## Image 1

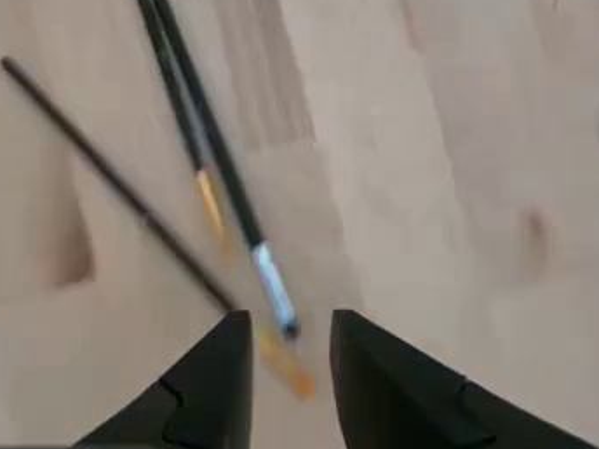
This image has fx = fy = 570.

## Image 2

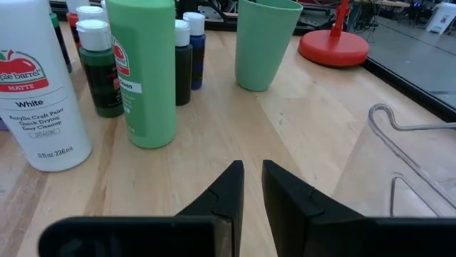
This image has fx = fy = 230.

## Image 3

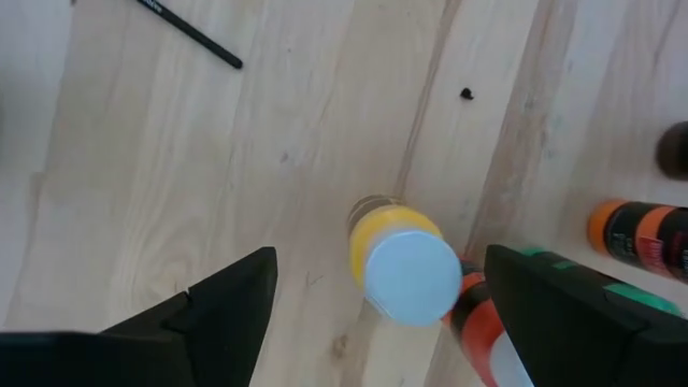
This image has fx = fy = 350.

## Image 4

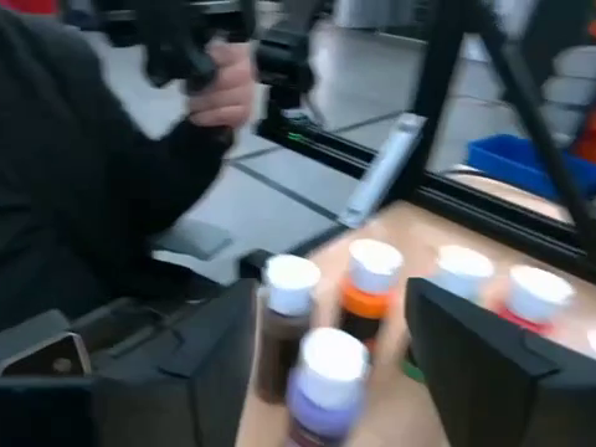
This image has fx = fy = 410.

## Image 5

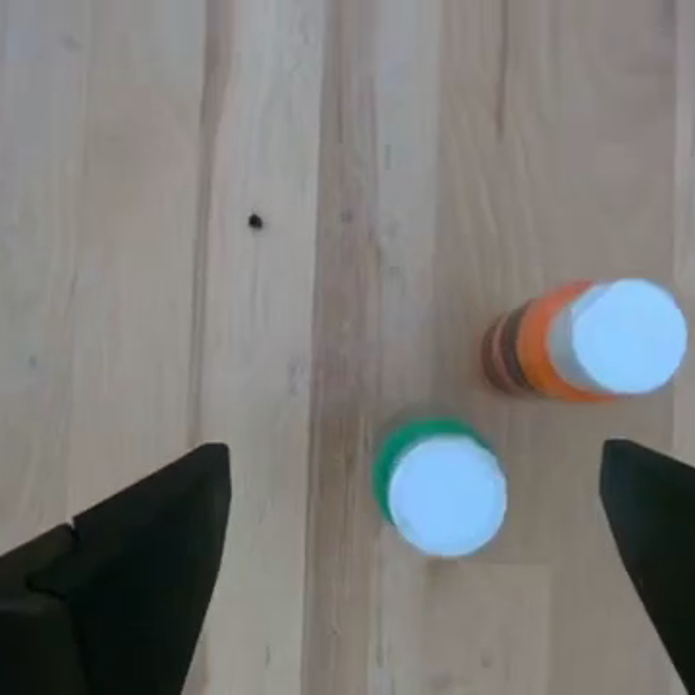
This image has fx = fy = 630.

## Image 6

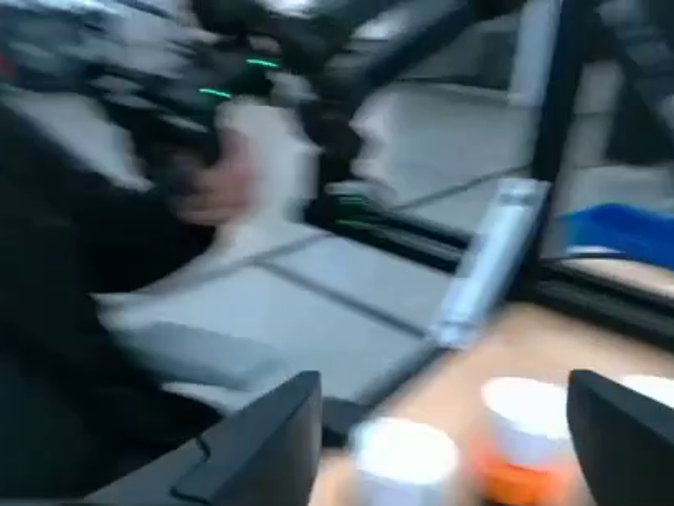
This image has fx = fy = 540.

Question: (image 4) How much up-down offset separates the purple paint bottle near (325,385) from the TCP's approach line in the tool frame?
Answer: A correction of 2.6 inches down.

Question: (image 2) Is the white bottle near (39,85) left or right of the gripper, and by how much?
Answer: About 5.4 inches left, I think.

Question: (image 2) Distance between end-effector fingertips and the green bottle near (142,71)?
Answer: About 5.0 inches.

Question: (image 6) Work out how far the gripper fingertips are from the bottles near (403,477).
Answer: approx 2.5 inches

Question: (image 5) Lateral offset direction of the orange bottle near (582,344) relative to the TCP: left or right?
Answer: From what I can see, right.

